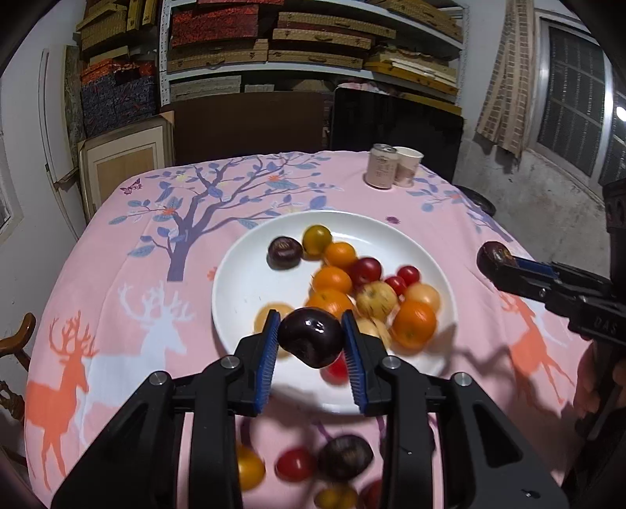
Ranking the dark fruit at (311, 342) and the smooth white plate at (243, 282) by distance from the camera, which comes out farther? The smooth white plate.
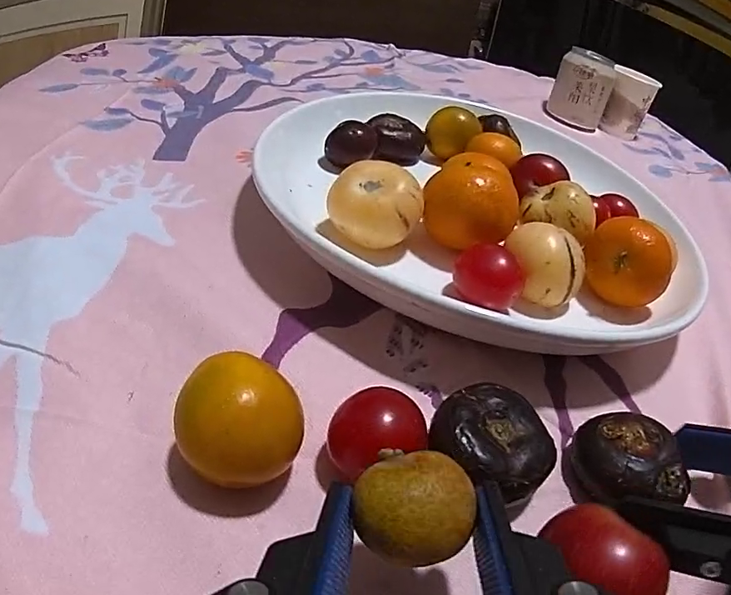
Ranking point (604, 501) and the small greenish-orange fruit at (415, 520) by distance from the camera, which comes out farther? Point (604, 501).
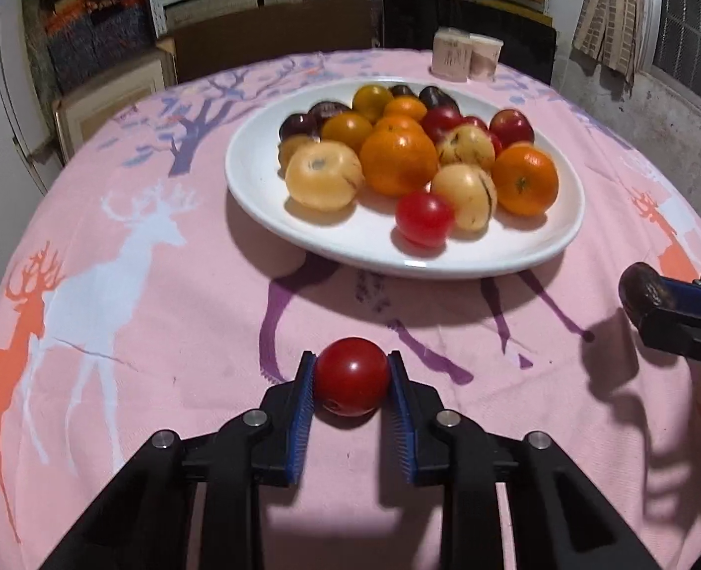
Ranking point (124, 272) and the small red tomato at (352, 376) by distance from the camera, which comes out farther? Point (124, 272).
